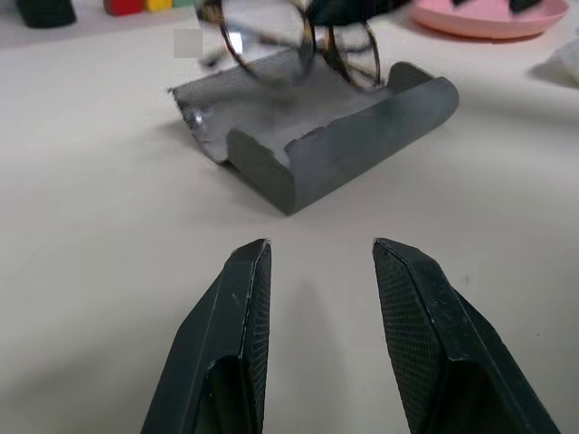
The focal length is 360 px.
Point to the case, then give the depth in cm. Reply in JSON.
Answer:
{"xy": [362, 135], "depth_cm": 18.4}

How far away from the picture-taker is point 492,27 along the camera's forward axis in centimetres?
36.6

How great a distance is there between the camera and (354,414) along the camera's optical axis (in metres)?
0.101

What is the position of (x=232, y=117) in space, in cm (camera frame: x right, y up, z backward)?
(-3.6, 6.4, -22.8)

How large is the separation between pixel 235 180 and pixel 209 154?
1.11 inches

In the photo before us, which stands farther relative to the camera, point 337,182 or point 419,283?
point 337,182

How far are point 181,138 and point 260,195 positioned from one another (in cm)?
7.8

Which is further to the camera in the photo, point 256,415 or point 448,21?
point 448,21

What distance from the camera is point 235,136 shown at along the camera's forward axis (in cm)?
18.2

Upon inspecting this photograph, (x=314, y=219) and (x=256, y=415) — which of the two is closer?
(x=256, y=415)

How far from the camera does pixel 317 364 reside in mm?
116

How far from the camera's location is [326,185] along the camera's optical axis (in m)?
0.179

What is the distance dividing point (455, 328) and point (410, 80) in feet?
0.721

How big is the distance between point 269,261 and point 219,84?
151mm

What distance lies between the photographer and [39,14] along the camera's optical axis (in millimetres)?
422

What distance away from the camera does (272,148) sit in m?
0.166

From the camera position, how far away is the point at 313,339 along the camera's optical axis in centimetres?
12.4

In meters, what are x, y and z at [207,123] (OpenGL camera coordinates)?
(-0.051, 0.059, -0.221)
